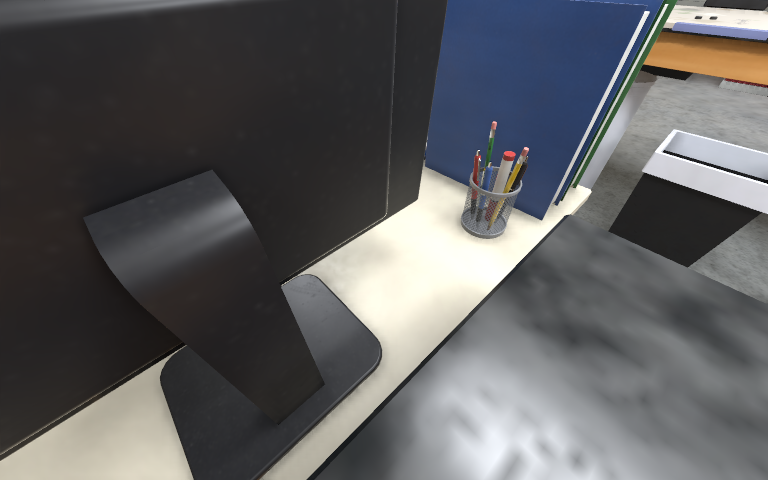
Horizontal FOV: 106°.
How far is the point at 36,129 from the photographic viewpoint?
0.118 meters

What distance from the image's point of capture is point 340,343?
0.371 metres

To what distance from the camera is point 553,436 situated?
17.3cm

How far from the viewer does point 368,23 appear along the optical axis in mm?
190

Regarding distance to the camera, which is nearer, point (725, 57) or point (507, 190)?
point (507, 190)

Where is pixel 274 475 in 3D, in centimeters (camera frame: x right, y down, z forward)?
(-10.9, 23.5, 28.8)

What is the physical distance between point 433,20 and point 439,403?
0.306 m

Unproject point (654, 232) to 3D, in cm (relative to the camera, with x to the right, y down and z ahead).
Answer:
(118.4, -3.3, 126.6)

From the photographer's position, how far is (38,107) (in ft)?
0.377

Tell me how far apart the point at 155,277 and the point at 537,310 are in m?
0.254

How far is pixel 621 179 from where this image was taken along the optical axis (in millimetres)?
1936

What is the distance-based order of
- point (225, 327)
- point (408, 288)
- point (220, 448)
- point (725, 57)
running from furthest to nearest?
1. point (725, 57)
2. point (408, 288)
3. point (220, 448)
4. point (225, 327)

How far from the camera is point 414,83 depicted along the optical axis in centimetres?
28.1

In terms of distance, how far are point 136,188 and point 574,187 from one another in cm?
71.4

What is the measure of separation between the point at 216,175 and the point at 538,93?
0.471m

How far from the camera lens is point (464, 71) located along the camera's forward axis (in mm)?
505

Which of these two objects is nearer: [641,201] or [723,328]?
[723,328]

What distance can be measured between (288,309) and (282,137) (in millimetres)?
122

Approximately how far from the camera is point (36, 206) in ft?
0.429

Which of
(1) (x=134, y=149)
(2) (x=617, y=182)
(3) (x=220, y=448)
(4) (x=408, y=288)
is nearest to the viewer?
(1) (x=134, y=149)

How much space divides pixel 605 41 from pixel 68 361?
1.967 ft

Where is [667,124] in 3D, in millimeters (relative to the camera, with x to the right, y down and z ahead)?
(2454, -1000, 2504)

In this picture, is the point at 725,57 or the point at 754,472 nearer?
the point at 754,472
